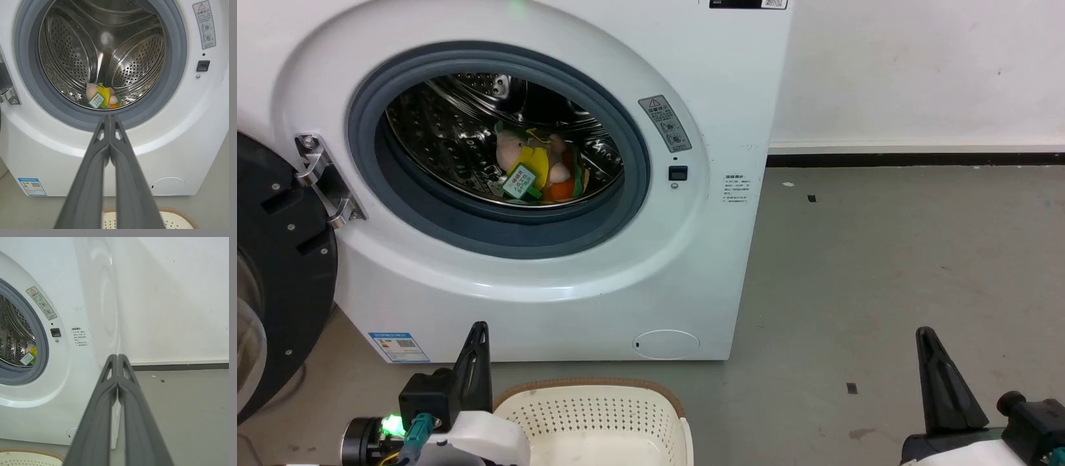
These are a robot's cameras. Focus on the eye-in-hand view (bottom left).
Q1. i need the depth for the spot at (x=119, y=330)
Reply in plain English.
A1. The estimated depth of the spot at (x=119, y=330) from the camera is 81.4 cm.

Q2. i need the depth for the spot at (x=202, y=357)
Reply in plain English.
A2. The estimated depth of the spot at (x=202, y=357) from the camera is 89.6 cm.

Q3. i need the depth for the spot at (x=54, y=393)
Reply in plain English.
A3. The estimated depth of the spot at (x=54, y=393) from the camera is 48.0 cm.

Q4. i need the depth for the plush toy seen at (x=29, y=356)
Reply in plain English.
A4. The estimated depth of the plush toy seen at (x=29, y=356) from the camera is 62.0 cm.

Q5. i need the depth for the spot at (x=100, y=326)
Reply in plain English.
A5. The estimated depth of the spot at (x=100, y=326) from the camera is 43.0 cm.

